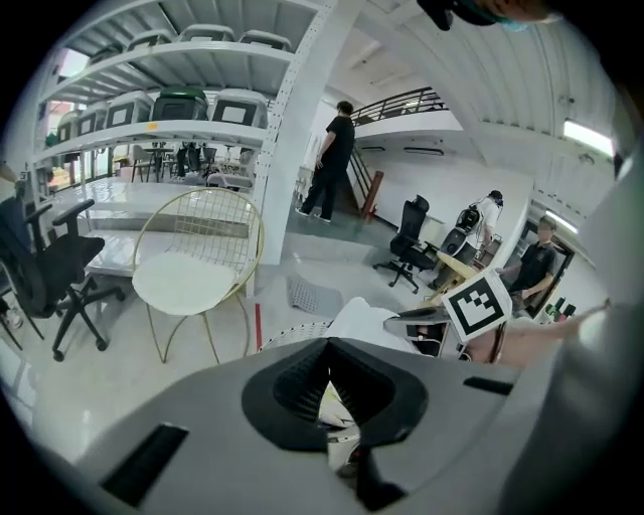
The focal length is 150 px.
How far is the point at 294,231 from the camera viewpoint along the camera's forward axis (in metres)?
1.577

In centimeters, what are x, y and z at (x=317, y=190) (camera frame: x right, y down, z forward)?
(-11.7, -108.6, 213.8)

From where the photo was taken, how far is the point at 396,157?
159.72 inches

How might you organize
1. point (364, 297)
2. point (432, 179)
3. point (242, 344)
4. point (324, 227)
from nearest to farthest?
point (242, 344) < point (364, 297) < point (324, 227) < point (432, 179)

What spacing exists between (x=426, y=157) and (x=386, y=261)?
139.96 inches

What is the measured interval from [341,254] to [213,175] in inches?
65.67

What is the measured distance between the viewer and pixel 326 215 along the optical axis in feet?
7.950

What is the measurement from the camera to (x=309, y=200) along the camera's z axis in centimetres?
223.6

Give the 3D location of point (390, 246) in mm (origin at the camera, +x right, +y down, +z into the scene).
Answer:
(874, -216, 1926)

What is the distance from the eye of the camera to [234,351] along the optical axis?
2.242 feet

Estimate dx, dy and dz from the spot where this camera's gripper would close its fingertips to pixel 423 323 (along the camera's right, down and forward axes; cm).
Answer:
(13.0, 3.2, 7.5)

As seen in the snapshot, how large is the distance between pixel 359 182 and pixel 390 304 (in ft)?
12.814

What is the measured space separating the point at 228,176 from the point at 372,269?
6.752 feet

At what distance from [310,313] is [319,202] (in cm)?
273.8

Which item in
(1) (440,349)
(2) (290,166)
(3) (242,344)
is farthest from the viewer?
(2) (290,166)

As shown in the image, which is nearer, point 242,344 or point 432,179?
point 242,344

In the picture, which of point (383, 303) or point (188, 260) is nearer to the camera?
point (188, 260)

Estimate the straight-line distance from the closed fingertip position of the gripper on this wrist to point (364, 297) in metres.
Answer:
1.438

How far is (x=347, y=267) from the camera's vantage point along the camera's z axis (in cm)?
189.1

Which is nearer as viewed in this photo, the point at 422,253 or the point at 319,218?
the point at 422,253

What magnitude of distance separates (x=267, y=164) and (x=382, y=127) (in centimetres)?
437.8

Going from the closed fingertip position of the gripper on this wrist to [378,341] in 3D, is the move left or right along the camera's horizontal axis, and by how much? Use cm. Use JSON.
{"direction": "right", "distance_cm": 8.1}

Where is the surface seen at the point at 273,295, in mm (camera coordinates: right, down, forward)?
(-404, 250, 1130)

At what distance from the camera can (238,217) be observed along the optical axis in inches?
29.81

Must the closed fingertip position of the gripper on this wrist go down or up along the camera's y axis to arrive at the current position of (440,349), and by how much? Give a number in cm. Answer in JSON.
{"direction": "down", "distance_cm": 5.7}

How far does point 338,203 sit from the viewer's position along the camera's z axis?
149.66 inches

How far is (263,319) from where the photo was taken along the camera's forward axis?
3.016ft
